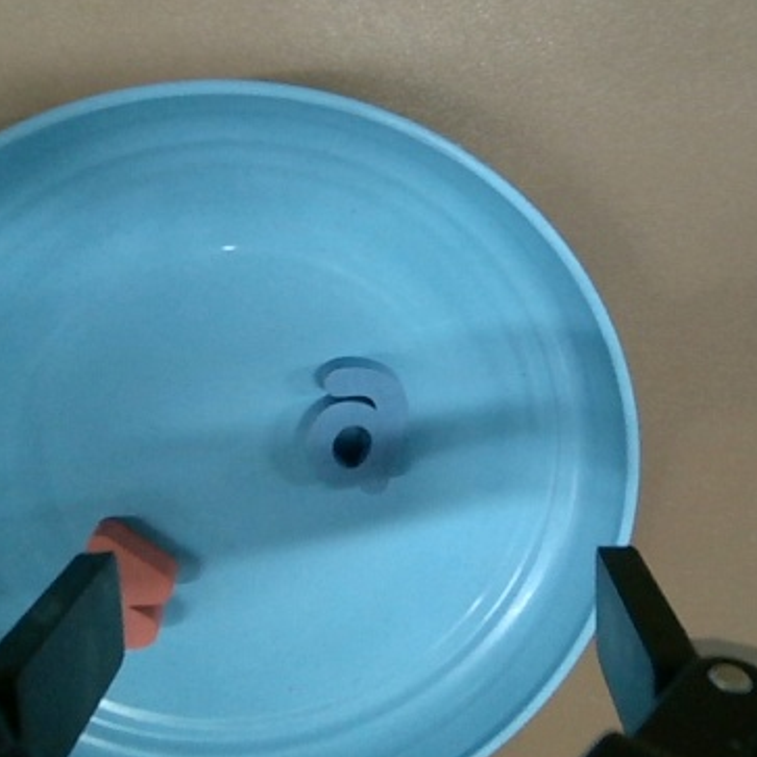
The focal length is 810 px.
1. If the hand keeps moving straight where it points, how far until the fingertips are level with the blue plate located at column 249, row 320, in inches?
1.7 inches
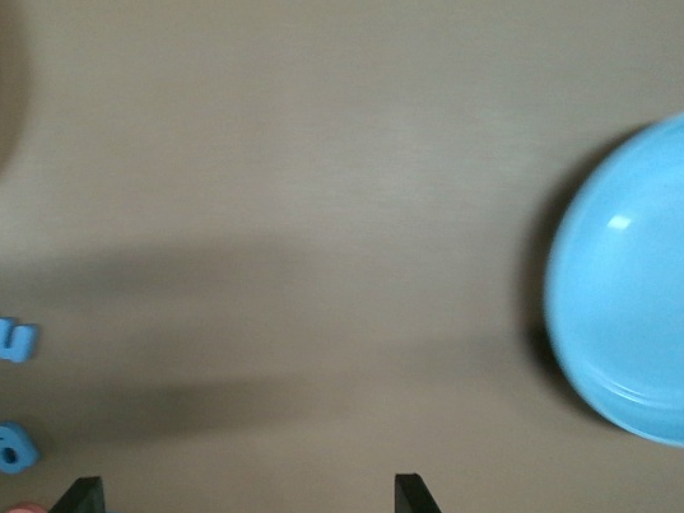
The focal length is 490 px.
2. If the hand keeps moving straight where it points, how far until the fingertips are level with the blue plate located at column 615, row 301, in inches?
5.5 inches
